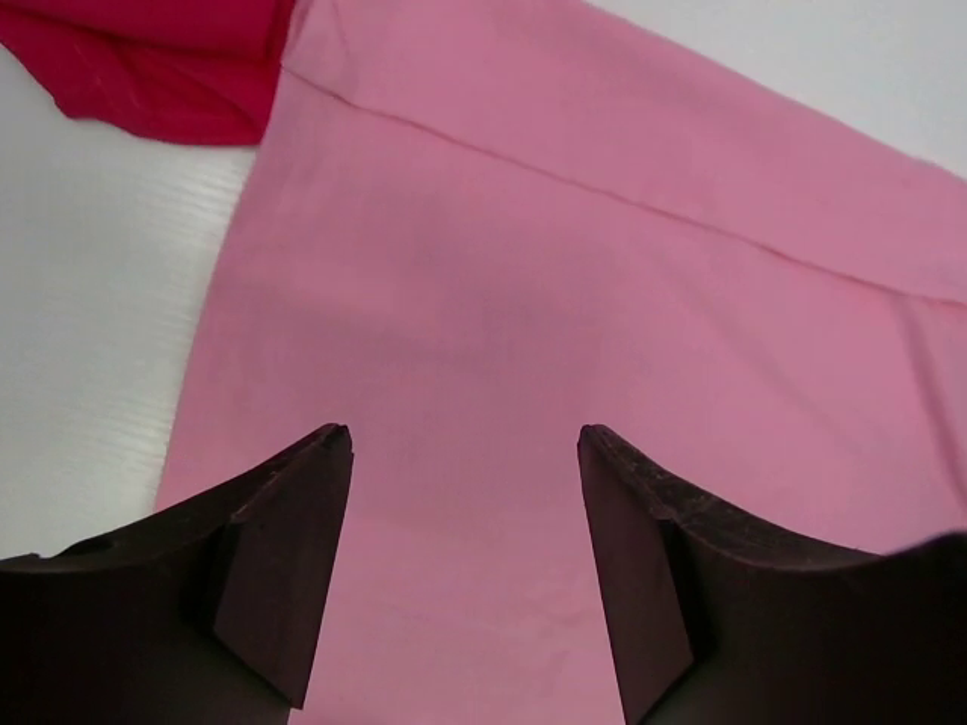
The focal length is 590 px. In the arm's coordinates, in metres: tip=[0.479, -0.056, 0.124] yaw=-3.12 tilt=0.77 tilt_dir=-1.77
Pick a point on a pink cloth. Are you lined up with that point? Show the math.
Pink cloth: at (525, 222)
Spot straight below the gripper: (422, 373)
Gap right in the picture: about 0.045 m
Gap up in the picture: about 0.064 m
Picture right, in the arm's axes = (cos(yaw), sin(yaw)) = (cos(-3.12), sin(-3.12)) = (-1.000, -0.022)
Picture up, in the arm's axes = (-sin(yaw), cos(yaw)) = (0.022, -1.000)
Move = gap right * picture right + gap up * picture up = 0.045 * (-1.000, -0.022) + 0.064 * (0.022, -1.000) = (-0.044, -0.065) m
Goal = tip + move = (0.479, -0.056) + (-0.044, -0.065) = (0.435, -0.121) m
Distance to move = sqrt((-0.044)^2 + (-0.065)^2) = 0.078 m
Lined up (within 0.02 m)? 0.078 >= 0.02, so no
